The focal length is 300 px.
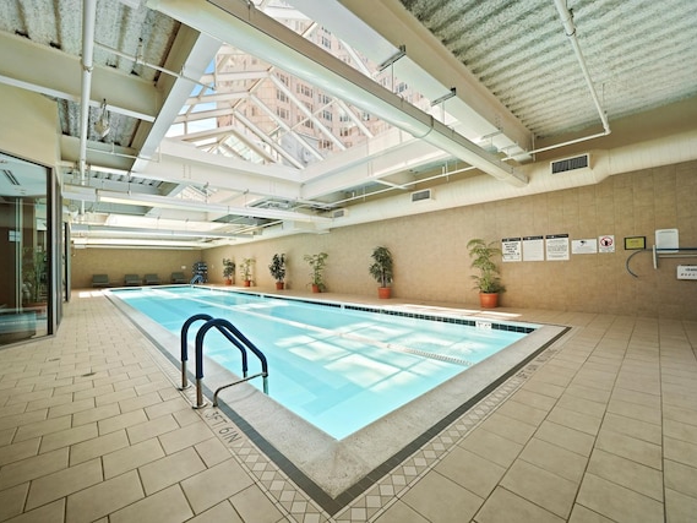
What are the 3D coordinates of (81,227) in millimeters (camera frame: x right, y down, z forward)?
(-9043, -1165, 10169)

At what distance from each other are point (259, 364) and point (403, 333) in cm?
245

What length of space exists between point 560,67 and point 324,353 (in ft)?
14.8

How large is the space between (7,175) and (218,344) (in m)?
3.43

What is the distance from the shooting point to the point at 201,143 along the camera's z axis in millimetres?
6595

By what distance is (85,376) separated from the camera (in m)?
2.81

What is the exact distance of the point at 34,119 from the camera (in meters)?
3.74

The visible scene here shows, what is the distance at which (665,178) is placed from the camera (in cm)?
461

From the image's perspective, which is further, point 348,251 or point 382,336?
point 348,251

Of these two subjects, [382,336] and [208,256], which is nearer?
[382,336]

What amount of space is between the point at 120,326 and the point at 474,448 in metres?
5.85

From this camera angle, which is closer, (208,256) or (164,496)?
(164,496)

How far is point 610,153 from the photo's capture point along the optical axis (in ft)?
14.8

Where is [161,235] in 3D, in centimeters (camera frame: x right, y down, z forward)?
(-774, -107, 1241)

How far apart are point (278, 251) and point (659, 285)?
1165 cm

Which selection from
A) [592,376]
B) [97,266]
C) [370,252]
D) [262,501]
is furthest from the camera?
[97,266]

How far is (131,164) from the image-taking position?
5242mm

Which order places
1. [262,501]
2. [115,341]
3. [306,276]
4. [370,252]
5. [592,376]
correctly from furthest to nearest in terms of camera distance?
1. [306,276]
2. [370,252]
3. [115,341]
4. [592,376]
5. [262,501]

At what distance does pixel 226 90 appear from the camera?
5402mm

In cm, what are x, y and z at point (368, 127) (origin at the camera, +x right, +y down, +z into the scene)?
(37, -255, 575)

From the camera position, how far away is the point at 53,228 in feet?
14.1

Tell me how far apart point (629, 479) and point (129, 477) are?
2291 millimetres

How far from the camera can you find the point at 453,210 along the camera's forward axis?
7178 mm
